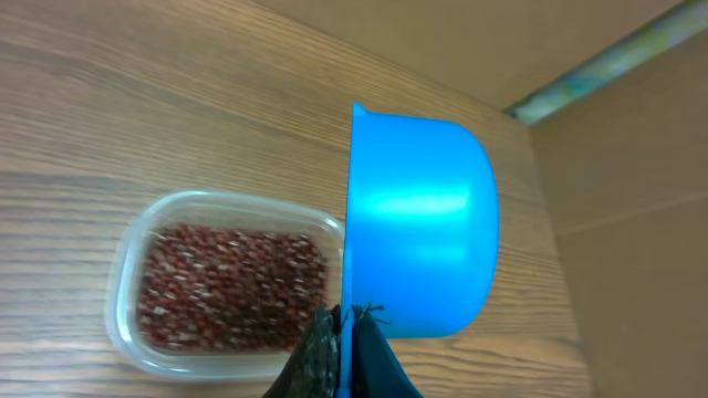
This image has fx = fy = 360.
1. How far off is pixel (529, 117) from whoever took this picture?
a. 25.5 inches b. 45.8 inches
a. 25.5 inches
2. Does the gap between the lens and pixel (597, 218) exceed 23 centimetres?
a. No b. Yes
b. Yes
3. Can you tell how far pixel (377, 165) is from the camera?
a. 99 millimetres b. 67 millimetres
a. 99 millimetres
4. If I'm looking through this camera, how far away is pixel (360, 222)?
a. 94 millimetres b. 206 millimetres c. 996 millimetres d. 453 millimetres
a. 94 millimetres
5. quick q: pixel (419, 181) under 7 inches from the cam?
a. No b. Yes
b. Yes
